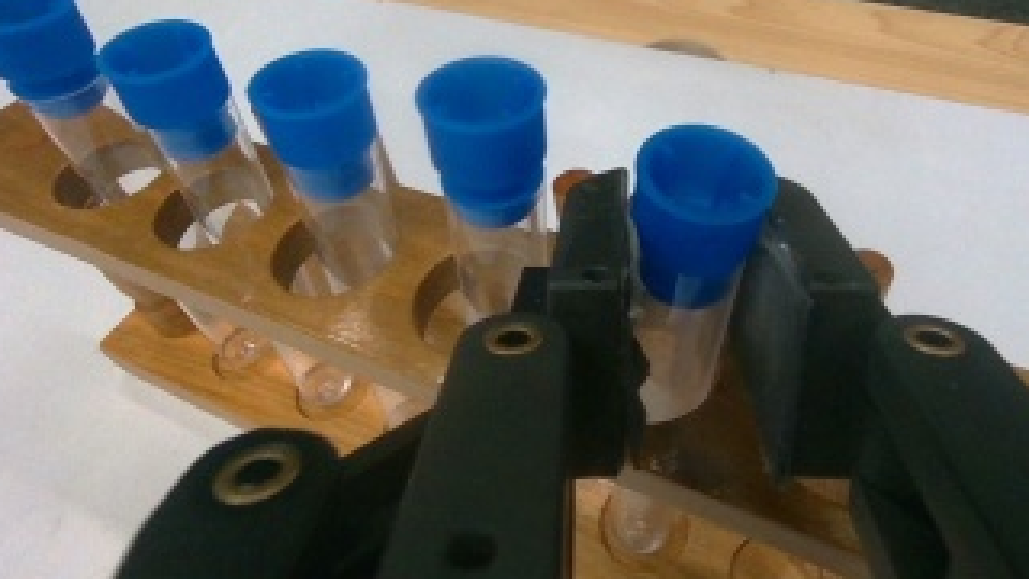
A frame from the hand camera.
Input: To move the blue-capped test tube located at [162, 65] to the centre of the picture, should it be slid left or right? Answer in JSON.
Output: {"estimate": "right"}
Input: If you stood in front of the camera looking at it, would the blue-capped test tube be on your left? Answer in JSON.
Output: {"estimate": "no"}
